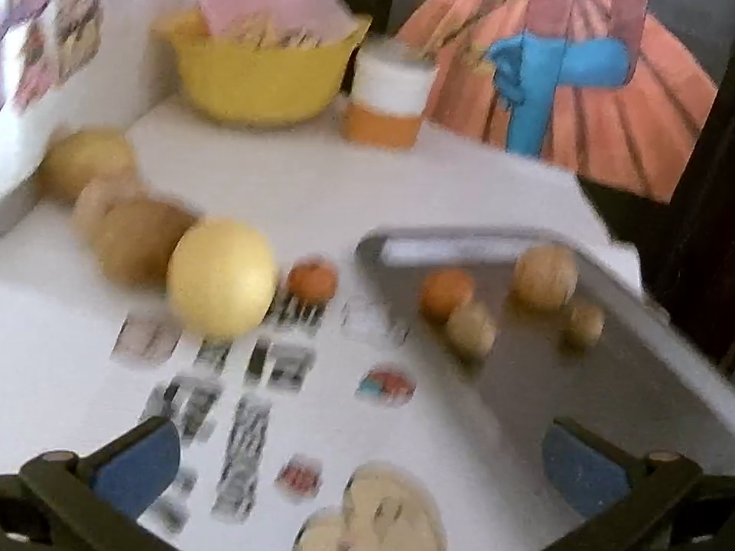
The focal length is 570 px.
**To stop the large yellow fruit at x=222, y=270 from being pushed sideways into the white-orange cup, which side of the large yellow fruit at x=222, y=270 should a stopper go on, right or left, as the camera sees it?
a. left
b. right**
b

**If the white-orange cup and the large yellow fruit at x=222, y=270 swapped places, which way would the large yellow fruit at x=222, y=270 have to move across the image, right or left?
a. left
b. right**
b

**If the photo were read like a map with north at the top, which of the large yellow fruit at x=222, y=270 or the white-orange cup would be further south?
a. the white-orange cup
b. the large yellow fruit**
b

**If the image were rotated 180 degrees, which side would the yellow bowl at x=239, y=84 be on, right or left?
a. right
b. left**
a

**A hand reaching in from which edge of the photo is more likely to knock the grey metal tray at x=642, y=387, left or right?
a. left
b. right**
b

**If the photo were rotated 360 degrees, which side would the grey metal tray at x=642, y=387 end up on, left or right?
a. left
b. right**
b

